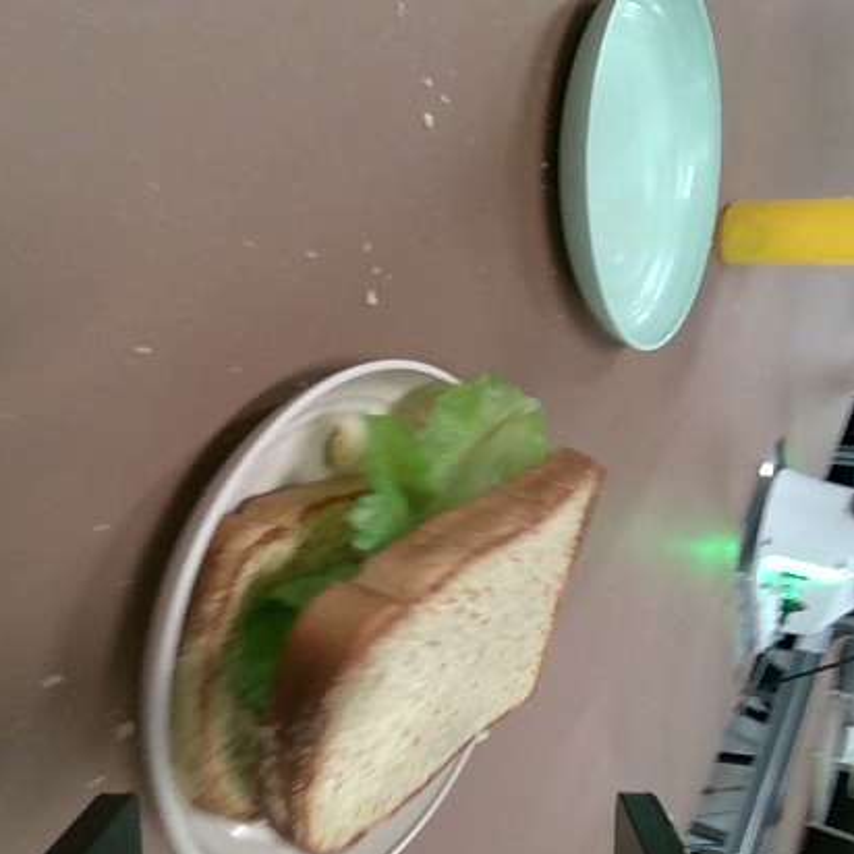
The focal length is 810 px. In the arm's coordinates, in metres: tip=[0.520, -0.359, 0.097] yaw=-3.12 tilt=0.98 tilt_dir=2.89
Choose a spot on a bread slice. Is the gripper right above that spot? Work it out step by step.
Bread slice: at (413, 653)
Going straight down, the gripper lands at: (67, 662)
Gap right in the image ≈ 0.063 m
Gap up in the image ≈ -0.003 m
Image right, in the arm's axes = (cos(yaw), sin(yaw)) = (cos(-3.12), sin(-3.12)) = (-1.000, -0.022)
Image up, in the arm's axes = (-sin(yaw), cos(yaw)) = (0.022, -1.000)
Move = gap right · image right + gap up · image up = 0.063 · (-1.000, -0.022) + (-0.003) · (0.022, -1.000) = (-0.063, 0.002) m
New position = tip + move = (0.520, -0.359) + (-0.063, 0.002) = (0.457, -0.357) m
Length of the move = √((-0.063)² + 0.002²) = 0.063 m
Lined up (within 0.02 m)? 0.063 ≥ 0.02, so no
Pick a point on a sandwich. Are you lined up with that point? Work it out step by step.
Sandwich: at (372, 612)
Going straight down, the gripper lands at: (67, 662)
Gap right in the image ≈ 0.048 m
Gap up in the image ≈ 0.015 m
Image right, in the arm's axes = (cos(yaw), sin(yaw)) = (cos(-3.12), sin(-3.12)) = (-1.000, -0.022)
Image up, in the arm's axes = (-sin(yaw), cos(yaw)) = (0.022, -1.000)
Move = gap right · image right + gap up · image up = 0.048 · (-1.000, -0.022) + 0.015 · (0.022, -1.000) = (-0.048, -0.016) m
New position = tip + move = (0.520, -0.359) + (-0.048, -0.016) = (0.472, -0.375) m
Length of the move = √((-0.048)² + (-0.016)²) = 0.051 m
Lined up (within 0.02 m)? 0.051 ≥ 0.02, so no
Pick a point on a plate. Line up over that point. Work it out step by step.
Plate: at (639, 139)
Going straight down, the gripper lands at: (67, 662)
Gap right in the image ≈ 0.388 m
Gap up in the image ≈ 0.168 m
Image right, in the arm's axes = (cos(yaw), sin(yaw)) = (cos(-3.12), sin(-3.12)) = (-1.000, -0.022)
Image up, in the arm's axes = (-sin(yaw), cos(yaw)) = (0.022, -1.000)
Move = gap right · image right + gap up · image up = 0.388 · (-1.000, -0.022) + 0.168 · (0.022, -1.000) = (-0.384, -0.177) m
New position = tip + move = (0.520, -0.359) + (-0.384, -0.177) = (0.136, -0.536) m
Length of the move = √((-0.384)² + (-0.177)²) = 0.423 m
Lined up before moving (within 0.02 m)? 0.423 ≥ 0.02, so no
